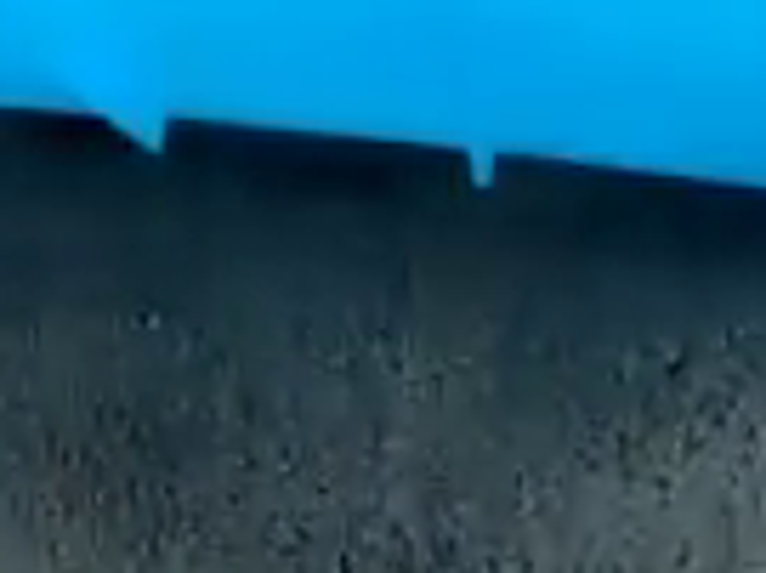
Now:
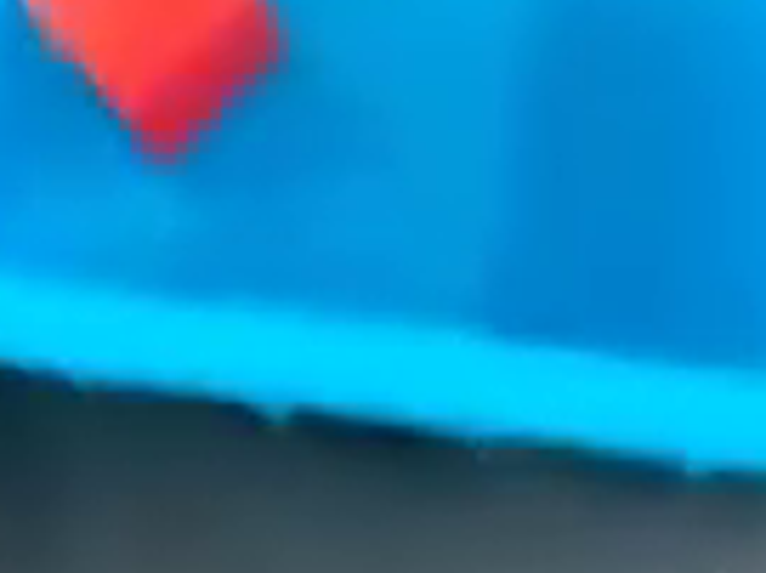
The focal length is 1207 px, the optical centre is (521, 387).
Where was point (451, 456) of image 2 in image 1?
[429, 202]
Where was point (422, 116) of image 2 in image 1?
out of view
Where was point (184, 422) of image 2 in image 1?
[18, 174]
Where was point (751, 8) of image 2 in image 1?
out of view
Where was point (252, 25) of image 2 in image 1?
out of view
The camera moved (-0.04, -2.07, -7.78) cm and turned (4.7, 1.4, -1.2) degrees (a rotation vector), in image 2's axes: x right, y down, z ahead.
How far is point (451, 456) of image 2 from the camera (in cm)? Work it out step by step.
Same point in image 1: (429, 202)
Lens distortion: small
Corrected for the turn = (429, 202) rotated by (-4.7, -1.4, 1.2) degrees = (403, 300)
Parallax in y = 300 - 456 = -156 px
Pixels from centre = 300 - 387 = -87 px
Depth = (focal length * move down - pixels from centre * move ahead) / parallax = (1207 * (-2.07) - (-87) * (-7.78)) / (-156) = (-2498.49 - 676.86) / (-156) = -3175.35 / (-156) = 20.4 cm
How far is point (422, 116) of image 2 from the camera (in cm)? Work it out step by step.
Same point in image 1: out of view, so can't triangulate
Depth ~ 20.9 cm
